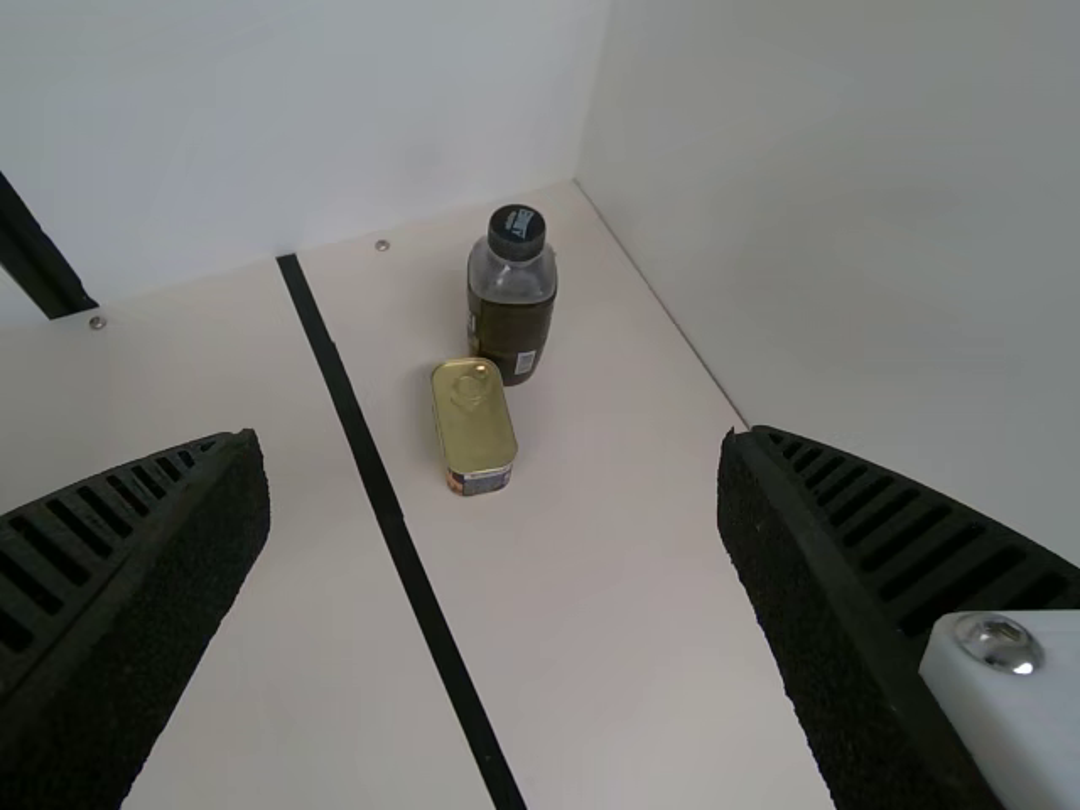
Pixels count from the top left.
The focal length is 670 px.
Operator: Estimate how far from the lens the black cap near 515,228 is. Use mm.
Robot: Around 452 mm.
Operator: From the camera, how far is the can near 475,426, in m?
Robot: 0.507 m.
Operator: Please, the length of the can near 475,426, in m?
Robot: close to 0.108 m
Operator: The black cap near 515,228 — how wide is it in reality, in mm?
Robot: Around 39 mm across.
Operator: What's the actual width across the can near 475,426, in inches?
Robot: Something like 2.1 in.
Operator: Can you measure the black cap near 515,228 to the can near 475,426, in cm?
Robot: About 15.0 cm apart.
